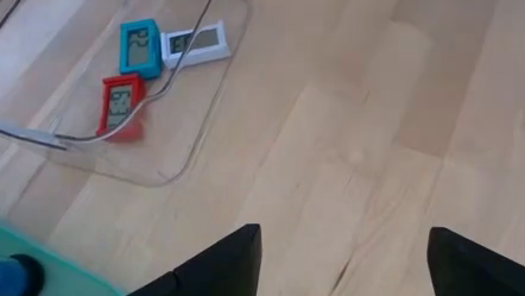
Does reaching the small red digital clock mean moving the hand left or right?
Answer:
Left
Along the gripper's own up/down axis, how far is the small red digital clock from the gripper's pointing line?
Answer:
Up by 10 mm
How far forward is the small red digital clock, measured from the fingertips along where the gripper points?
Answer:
270 mm
